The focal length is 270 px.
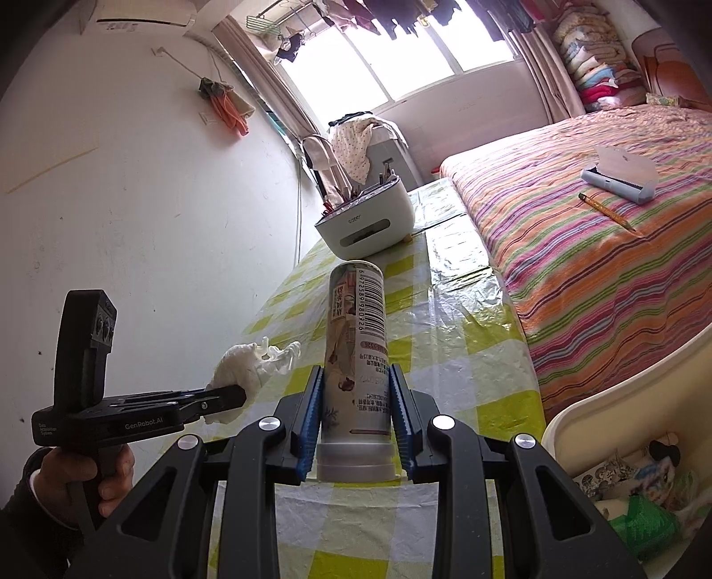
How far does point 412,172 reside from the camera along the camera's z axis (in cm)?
201.3

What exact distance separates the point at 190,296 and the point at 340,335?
0.803 m

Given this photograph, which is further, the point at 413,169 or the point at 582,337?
the point at 413,169

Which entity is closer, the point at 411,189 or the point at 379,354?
the point at 379,354

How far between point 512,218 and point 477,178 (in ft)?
1.321

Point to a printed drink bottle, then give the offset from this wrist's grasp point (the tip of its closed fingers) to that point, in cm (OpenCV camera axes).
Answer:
(356, 339), offset (-0.1, -2.1, -1.5)

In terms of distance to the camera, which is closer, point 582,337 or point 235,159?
point 582,337

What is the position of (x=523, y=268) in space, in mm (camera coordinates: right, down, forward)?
(210, -43, 295)

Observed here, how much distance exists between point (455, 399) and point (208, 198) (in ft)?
3.492

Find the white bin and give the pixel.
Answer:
[592, 423]

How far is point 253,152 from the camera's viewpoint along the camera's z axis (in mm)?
1212

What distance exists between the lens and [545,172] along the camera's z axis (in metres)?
0.457

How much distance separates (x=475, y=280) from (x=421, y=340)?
106 millimetres

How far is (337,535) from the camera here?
5.53 inches

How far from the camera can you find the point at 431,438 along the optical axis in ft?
0.241

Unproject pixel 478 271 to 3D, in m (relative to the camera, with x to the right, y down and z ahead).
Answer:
(0.156, -0.041, 0.326)

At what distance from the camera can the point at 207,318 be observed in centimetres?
77.5

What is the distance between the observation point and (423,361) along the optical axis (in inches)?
9.94

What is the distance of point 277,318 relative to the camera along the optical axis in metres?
0.579
